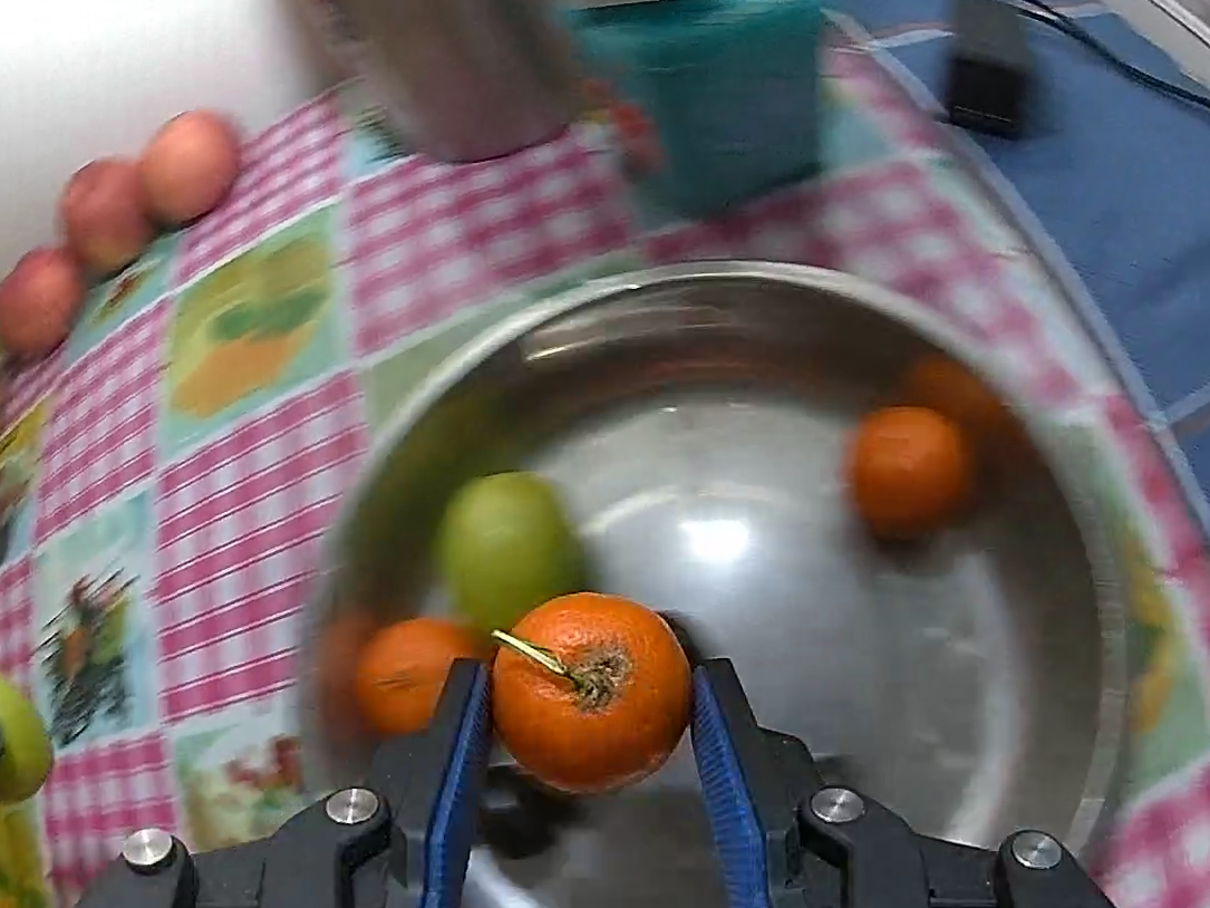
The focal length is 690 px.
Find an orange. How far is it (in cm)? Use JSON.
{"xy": [597, 730], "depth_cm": 10.9}
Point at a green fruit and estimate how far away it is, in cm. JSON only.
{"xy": [510, 553], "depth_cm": 18.1}
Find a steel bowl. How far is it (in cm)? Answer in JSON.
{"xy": [950, 674], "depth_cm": 16.7}
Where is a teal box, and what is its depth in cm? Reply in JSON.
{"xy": [714, 70], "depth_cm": 17.9}
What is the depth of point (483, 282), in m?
0.263
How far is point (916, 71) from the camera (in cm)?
24.7
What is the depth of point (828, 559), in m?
0.191
